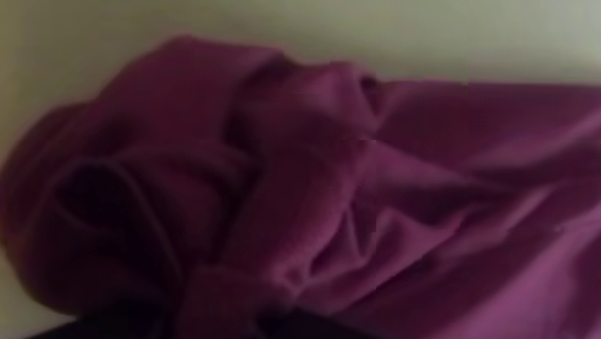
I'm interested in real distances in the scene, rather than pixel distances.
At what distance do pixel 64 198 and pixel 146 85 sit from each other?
38 mm

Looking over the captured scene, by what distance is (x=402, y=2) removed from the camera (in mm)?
231

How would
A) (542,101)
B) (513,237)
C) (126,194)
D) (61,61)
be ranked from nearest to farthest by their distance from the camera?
1. (126,194)
2. (61,61)
3. (513,237)
4. (542,101)

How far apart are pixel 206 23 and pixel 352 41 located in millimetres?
65

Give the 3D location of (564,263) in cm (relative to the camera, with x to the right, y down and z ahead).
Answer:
(12.5, 4.2, 20.7)

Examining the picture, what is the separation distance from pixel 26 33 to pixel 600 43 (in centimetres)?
34.8

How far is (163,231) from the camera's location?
10.1 centimetres

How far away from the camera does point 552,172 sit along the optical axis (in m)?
0.22

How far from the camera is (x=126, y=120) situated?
0.388 feet

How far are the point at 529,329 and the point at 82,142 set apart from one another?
0.19 m

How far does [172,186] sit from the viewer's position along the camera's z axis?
0.348 ft

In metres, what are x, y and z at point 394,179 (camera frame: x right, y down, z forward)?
(0.035, 0.004, 0.181)

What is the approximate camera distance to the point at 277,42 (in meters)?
0.20

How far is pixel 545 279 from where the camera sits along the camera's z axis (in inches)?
7.83

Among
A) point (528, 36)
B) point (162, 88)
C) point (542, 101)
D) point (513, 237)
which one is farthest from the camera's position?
point (528, 36)

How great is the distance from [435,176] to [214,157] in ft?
0.35

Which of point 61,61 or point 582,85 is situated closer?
point 61,61

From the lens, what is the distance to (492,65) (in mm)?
245

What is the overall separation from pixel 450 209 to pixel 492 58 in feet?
0.33

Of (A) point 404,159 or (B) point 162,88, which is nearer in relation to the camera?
(B) point 162,88

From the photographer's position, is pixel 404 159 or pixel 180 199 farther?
pixel 404 159

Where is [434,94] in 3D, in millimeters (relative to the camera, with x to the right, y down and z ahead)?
(57, -31, 203)

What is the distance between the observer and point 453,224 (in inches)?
7.35
